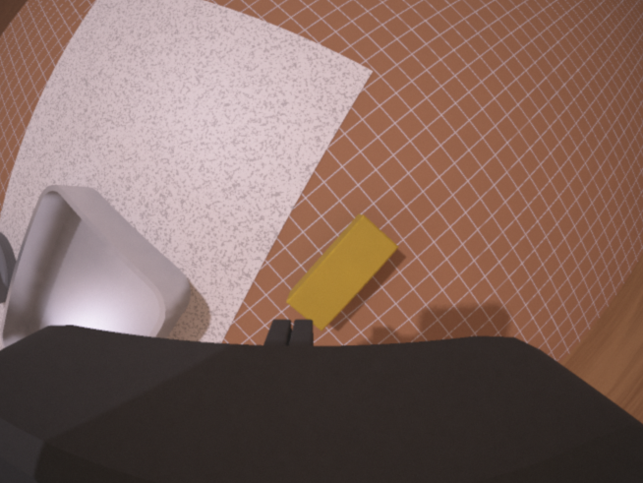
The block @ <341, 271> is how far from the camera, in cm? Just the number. 22.2
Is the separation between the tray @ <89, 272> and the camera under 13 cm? No.
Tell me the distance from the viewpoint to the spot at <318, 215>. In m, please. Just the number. 0.252
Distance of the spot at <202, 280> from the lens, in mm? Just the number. 257
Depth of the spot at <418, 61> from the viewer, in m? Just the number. 0.237
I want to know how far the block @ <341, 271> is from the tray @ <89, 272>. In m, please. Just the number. 0.243
